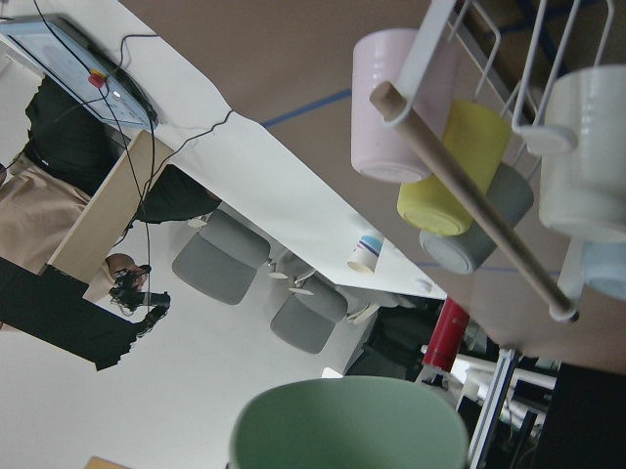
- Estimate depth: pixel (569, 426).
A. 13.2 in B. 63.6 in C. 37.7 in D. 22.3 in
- C
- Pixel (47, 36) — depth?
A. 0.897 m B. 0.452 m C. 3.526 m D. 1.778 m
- A
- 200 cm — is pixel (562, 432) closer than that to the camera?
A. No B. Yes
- B
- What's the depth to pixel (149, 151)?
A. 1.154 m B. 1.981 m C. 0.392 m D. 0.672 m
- A
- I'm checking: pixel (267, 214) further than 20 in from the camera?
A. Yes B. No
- A
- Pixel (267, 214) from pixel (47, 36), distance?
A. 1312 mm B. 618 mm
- B
